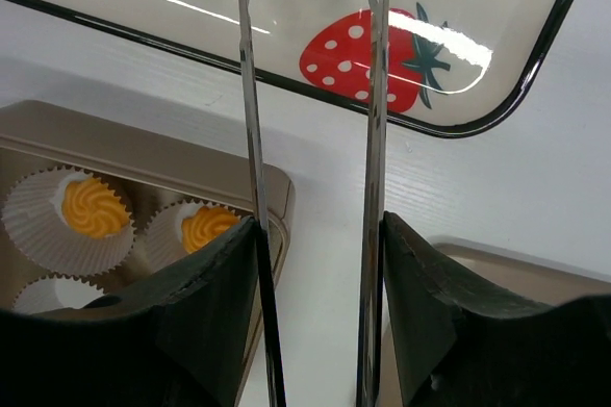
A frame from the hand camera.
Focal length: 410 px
The gripper's remaining advance to be level with the frilly white paper cup at (37, 229) is 2.1 inches.
I need to move sideways to line up with the frilly white paper cup at (37, 229), and the move is 7.0 inches to the left.
